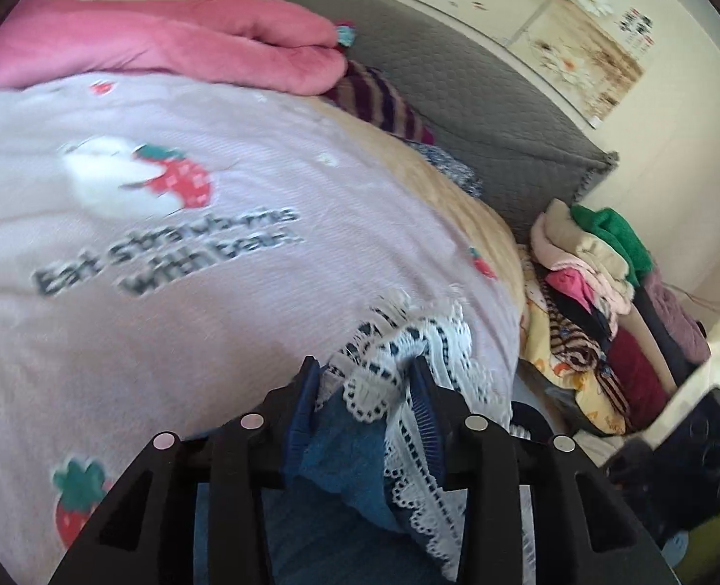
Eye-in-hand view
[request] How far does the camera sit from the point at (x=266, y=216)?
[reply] ~26.8 cm
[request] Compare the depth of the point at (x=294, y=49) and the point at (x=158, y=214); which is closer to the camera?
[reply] the point at (x=158, y=214)
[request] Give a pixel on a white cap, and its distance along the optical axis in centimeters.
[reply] There isn't a white cap in this view.
